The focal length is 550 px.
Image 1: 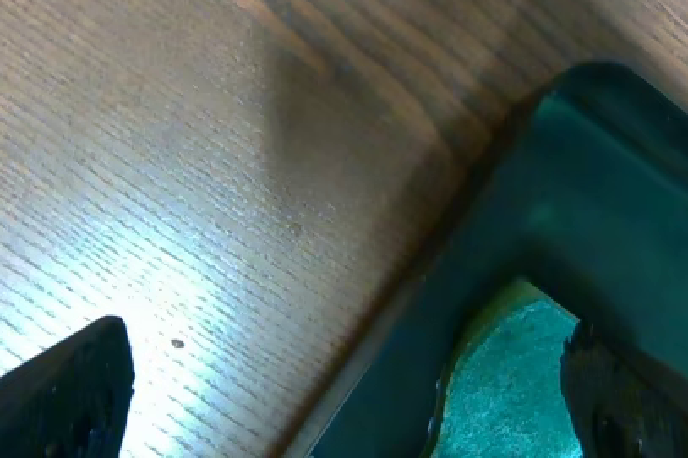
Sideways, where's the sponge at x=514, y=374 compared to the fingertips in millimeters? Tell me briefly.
Just about 60 mm right.
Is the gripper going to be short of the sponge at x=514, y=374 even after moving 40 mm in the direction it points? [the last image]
yes
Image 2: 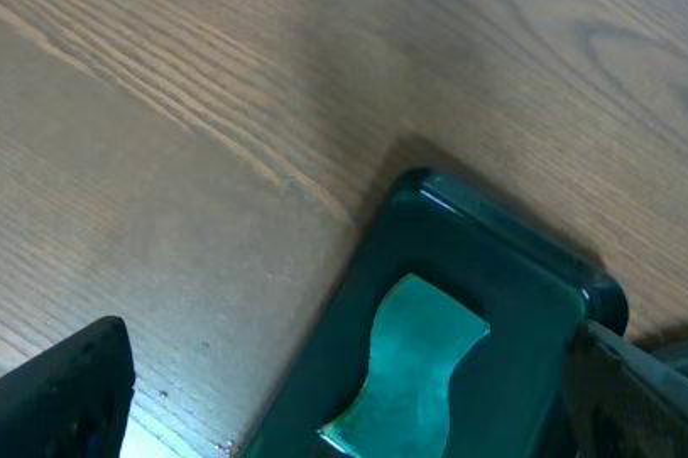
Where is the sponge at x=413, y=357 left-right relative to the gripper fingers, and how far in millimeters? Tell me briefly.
I'd say 42 mm right.
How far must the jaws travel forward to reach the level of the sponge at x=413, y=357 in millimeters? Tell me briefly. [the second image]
189 mm.
